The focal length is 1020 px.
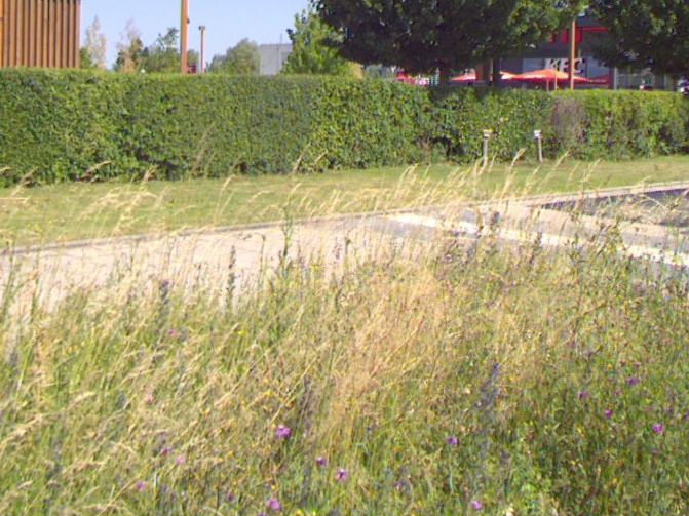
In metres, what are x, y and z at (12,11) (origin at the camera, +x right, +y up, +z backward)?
(-6.06, 4.31, -17.84)

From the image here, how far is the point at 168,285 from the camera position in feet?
22.7

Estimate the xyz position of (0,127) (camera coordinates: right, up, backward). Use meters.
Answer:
(-4.03, 1.46, -11.54)

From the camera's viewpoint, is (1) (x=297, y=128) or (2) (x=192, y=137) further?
(1) (x=297, y=128)

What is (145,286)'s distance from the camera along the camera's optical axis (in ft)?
22.5

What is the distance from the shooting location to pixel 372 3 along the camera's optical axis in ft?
56.3

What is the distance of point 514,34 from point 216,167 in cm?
629

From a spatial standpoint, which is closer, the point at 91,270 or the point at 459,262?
the point at 459,262

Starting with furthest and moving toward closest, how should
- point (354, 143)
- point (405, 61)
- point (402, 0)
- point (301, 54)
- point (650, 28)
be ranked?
point (301, 54)
point (650, 28)
point (405, 61)
point (402, 0)
point (354, 143)

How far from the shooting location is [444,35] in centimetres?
1776

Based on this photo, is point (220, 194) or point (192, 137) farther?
point (192, 137)

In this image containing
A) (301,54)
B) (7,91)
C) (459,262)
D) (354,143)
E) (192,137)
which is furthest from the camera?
(301,54)

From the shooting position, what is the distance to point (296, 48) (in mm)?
41795

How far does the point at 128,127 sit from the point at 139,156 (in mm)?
509

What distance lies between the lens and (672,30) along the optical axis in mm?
24376

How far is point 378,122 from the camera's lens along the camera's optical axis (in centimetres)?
1649

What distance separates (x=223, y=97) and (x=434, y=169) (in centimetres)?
389

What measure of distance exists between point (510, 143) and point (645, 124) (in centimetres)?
541

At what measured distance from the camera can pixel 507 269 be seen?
552 centimetres

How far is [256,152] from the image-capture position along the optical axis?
1457 cm

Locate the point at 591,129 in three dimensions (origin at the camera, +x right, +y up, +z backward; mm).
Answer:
(5111, 2610, -21639)

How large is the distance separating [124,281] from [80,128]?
234 inches

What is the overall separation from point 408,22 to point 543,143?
3.53 m
